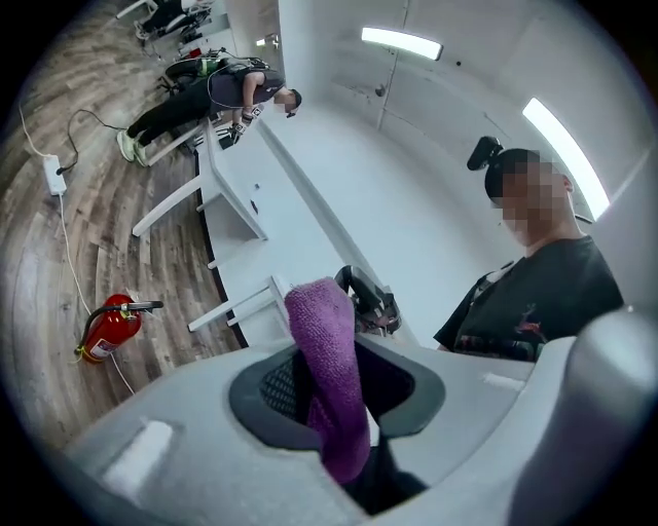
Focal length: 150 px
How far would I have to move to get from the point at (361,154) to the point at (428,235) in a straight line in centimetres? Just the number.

138

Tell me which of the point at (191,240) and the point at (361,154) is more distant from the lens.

point at (361,154)

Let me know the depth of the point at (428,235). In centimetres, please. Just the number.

154

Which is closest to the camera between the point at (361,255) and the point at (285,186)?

point at (361,255)

